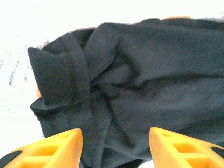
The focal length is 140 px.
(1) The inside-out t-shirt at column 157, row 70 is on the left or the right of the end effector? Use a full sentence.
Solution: The inside-out t-shirt at column 157, row 70 lies to the gripper's right.
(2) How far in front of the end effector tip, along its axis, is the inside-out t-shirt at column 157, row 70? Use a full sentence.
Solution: The approach-axis offset between the TCP and the inside-out t-shirt at column 157, row 70 is 0.104 meters.
